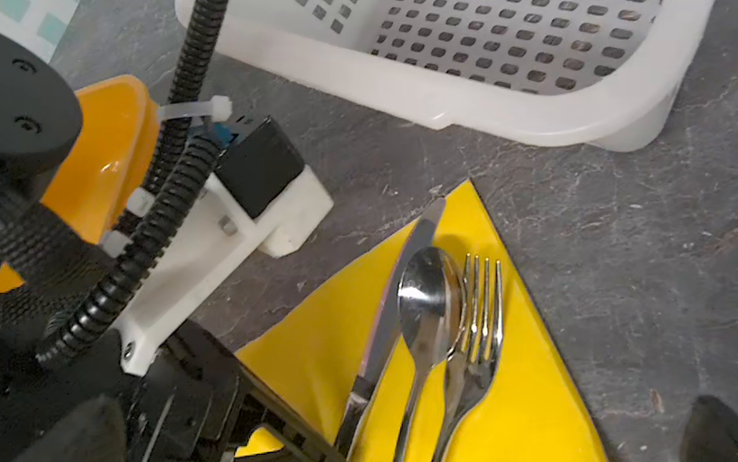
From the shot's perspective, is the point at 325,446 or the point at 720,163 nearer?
the point at 720,163

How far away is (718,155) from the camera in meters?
0.231

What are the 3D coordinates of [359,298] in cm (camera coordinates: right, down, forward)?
(-0.4, 2.8, 31.2)

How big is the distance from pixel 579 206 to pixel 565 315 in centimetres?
4.3

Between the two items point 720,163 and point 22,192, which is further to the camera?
point 720,163

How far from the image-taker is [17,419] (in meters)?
0.193

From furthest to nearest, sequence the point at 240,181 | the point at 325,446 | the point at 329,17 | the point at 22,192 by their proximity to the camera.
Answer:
the point at 329,17 > the point at 325,446 > the point at 240,181 > the point at 22,192

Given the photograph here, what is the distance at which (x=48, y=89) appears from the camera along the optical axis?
6.60 inches

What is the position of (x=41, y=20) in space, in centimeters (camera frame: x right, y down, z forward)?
(-39.4, -24.1, 72.1)

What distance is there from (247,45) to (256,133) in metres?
0.051

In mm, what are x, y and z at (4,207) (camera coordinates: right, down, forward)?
(-80, -6, 141)

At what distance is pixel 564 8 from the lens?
0.939ft

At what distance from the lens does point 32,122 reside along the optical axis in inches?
6.08

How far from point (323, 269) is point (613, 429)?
0.160 metres

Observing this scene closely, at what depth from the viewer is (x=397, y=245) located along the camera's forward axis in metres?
0.308

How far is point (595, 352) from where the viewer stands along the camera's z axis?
0.791 feet

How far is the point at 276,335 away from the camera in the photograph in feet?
1.109

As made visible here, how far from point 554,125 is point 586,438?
123 millimetres

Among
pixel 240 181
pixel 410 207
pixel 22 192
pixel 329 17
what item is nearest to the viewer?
pixel 22 192

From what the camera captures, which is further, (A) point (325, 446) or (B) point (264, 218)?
(A) point (325, 446)

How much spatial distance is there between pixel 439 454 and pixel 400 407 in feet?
0.096

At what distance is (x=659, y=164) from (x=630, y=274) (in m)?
0.045

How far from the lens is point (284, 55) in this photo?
237 mm
